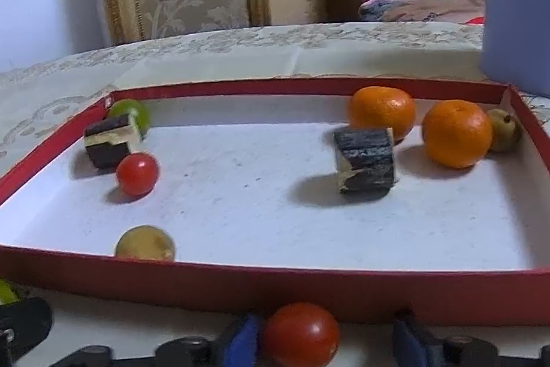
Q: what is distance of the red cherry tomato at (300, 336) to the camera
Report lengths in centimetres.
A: It's roughly 14 centimetres from the lens.
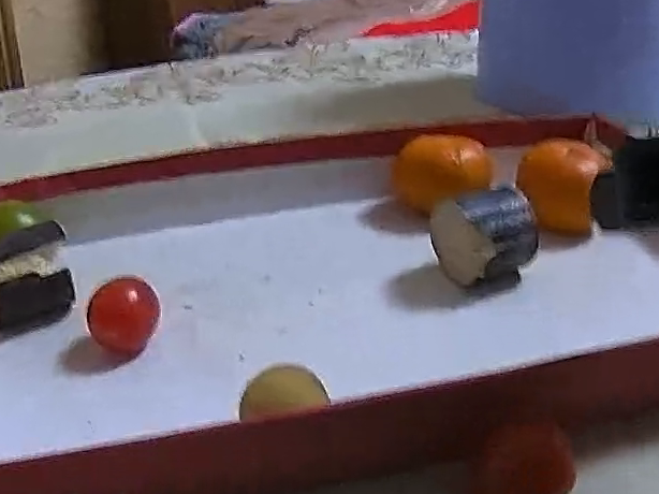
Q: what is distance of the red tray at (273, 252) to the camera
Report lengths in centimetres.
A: It's roughly 34 centimetres from the lens.
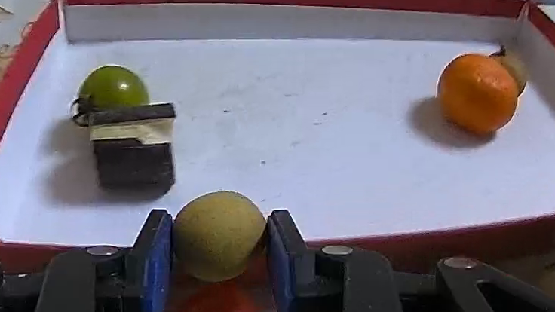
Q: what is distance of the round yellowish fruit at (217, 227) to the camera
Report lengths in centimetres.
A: It's roughly 14 centimetres from the lens.
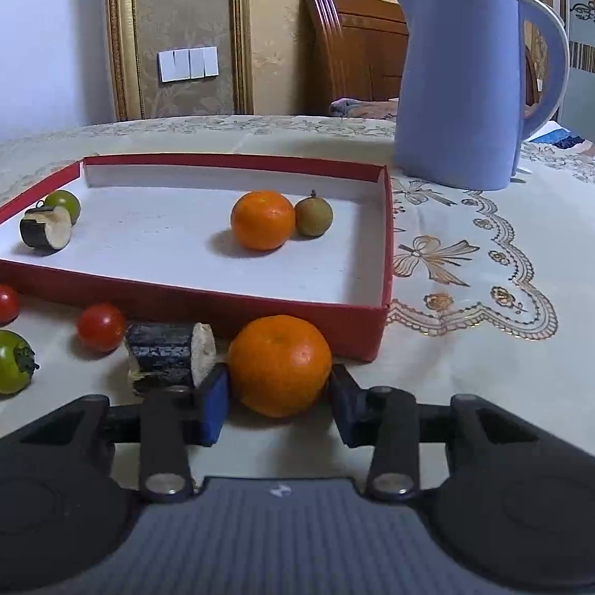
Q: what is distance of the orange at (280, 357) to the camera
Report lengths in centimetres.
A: It's roughly 13 centimetres from the lens.
